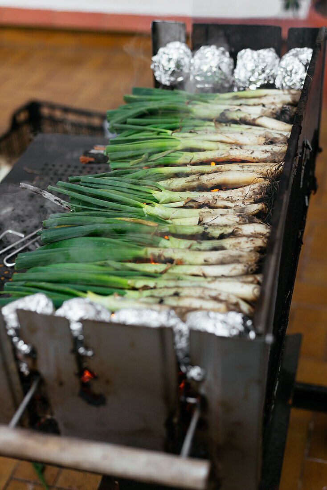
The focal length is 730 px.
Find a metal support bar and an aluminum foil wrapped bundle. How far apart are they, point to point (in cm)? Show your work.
Metal support bar: pixel (190, 431), depth ≈ 98.7 cm
Aluminum foil wrapped bundle: pixel (221, 324), depth ≈ 101.8 cm
Gap across the image ≈ 15.0 cm
Depth gap = 101.8 - 98.7 = 3.1 cm
Total distance = sqrt(gap across the image^2 + depth gap^2) = sqrt(15.0^2 + 3.1^2) = 15.3 cm
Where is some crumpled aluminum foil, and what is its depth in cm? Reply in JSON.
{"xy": [157, 323], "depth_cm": 104.6}
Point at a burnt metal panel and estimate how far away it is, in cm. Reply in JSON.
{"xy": [115, 385], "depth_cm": 102.4}
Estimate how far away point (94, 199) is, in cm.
132.1
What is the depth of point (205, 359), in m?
0.966
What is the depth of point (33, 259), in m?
1.234
